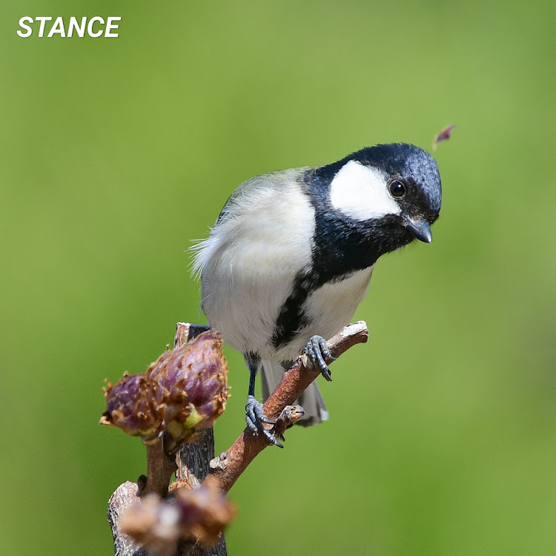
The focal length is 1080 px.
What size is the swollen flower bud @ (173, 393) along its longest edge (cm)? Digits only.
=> 4
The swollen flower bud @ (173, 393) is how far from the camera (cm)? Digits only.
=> 28
